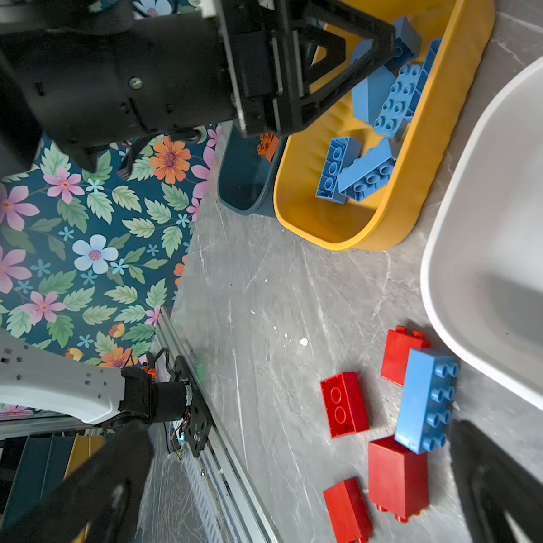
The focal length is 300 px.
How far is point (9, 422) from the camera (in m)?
0.733
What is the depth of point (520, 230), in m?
0.207
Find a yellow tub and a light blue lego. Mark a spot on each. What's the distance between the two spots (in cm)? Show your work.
Yellow tub: pixel (372, 225), depth ≈ 22.9 cm
Light blue lego: pixel (432, 368), depth ≈ 21.2 cm
Difference in the image plane ≈ 10.2 cm
Depth difference = 22.9 − 21.2 = 1.7 cm
Distance = √(difference in the image plane² + depth difference²) = √(10.2² + 1.7²) = 10.3 cm
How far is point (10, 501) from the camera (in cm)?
62.2
